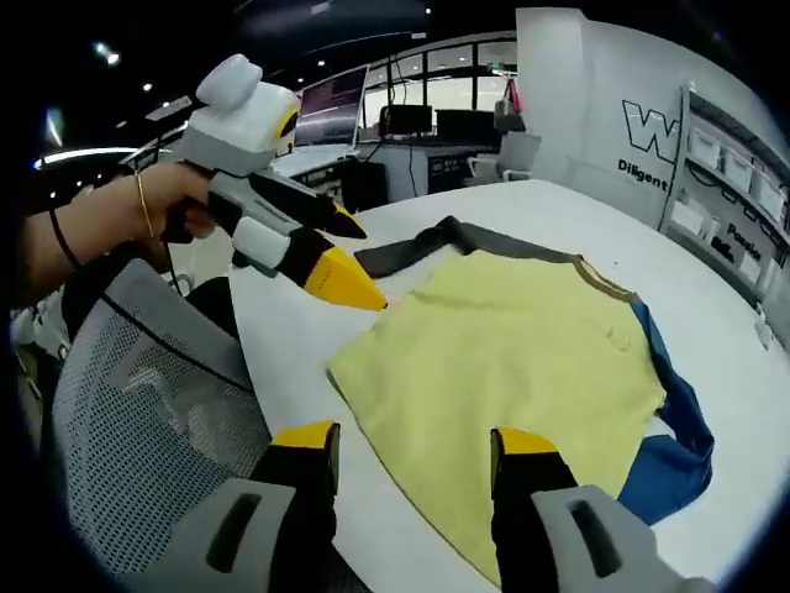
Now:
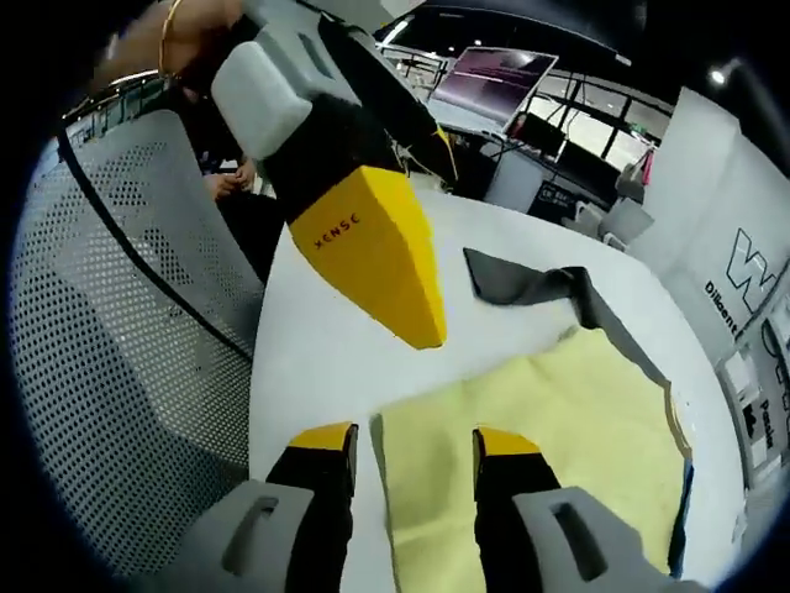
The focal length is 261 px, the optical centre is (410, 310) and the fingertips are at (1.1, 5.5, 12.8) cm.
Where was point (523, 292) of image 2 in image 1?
[401, 260]
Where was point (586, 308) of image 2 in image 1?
[463, 242]
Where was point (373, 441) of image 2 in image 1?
[330, 380]
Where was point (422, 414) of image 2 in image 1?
[353, 355]
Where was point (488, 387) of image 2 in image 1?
[390, 325]
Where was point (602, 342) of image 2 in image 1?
[485, 258]
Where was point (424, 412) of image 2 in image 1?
[353, 353]
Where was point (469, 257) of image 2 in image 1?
[359, 257]
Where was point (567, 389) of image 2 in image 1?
[458, 302]
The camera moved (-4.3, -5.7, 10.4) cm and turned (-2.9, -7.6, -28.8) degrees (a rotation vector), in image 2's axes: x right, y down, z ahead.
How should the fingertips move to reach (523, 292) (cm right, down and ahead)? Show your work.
In image 1: (401, 260)
Lens distortion: too large to triangulate
Depth: about 26.5 cm
Right of the camera: about 12.4 cm
Down from the camera: about -2.0 cm
From the fingertips = (right, down, depth) - fingertips = (12.4, -2.0, 26.5) - (1.1, 5.5, 12.8) = (11.3, -7.5, 13.7) cm
Would closing now pinch that exact spot? no
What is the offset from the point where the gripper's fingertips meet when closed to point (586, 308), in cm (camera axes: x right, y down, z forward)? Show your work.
In image 1: (463, 242)
Lens distortion: too large to triangulate
Depth: about 27.3 cm
Right of the camera: about 22.1 cm
Down from the camera: about -0.3 cm
From the fingertips = (right, down, depth) - fingertips = (22.1, -0.3, 27.3) - (1.1, 5.5, 12.8) = (21.0, -5.8, 14.5) cm
Would closing now pinch that exact spot? no
